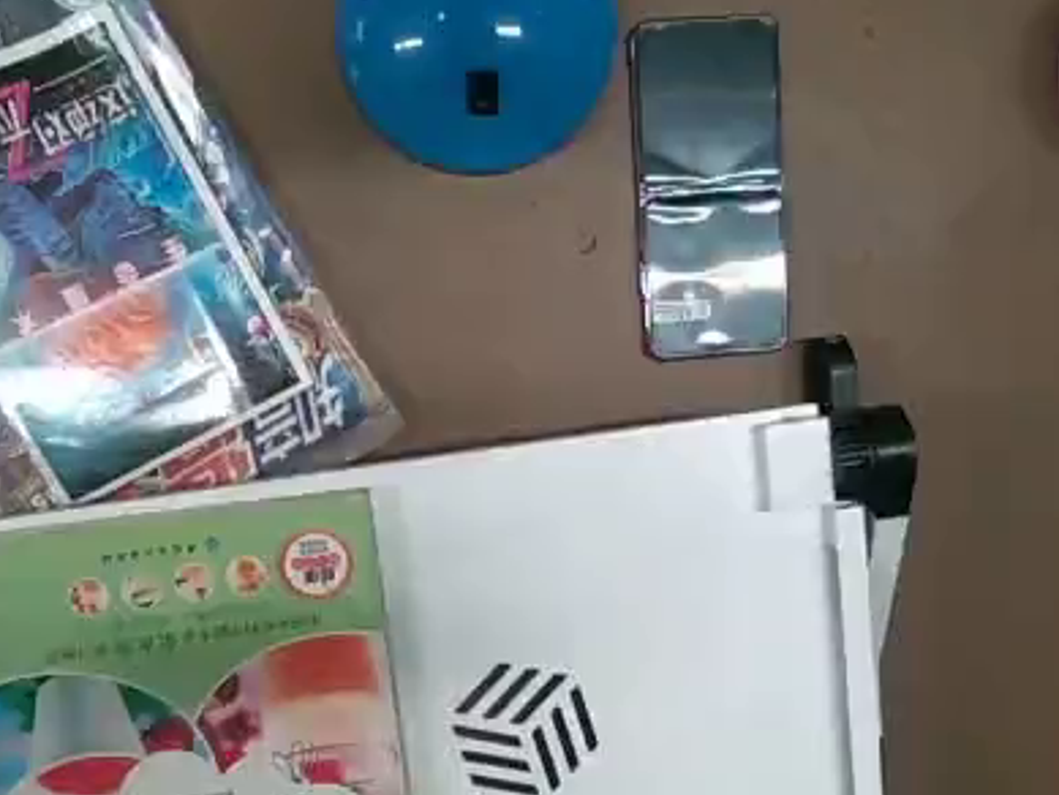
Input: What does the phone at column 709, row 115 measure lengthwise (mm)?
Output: Somewhere around 166 mm.
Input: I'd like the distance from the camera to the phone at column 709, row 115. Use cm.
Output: 53.0 cm or so.
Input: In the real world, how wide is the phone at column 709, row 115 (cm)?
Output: Close to 7.4 cm.
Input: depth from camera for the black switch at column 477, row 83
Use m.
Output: Around 0.496 m.
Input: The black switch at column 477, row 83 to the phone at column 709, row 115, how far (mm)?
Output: It comes to 121 mm.
